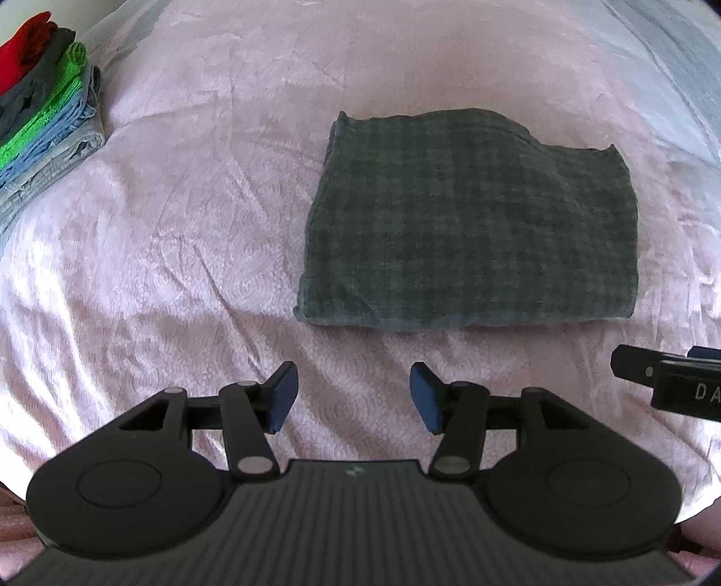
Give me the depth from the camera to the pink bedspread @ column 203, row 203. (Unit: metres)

0.253 m.

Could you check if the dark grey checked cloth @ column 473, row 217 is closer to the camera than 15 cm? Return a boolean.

False

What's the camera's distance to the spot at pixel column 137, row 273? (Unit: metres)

0.231 m.

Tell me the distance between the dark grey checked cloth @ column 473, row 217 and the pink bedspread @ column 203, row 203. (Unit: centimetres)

21.1 cm.

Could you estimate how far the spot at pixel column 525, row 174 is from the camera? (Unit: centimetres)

22.0 cm.

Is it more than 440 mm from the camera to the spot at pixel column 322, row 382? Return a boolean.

False

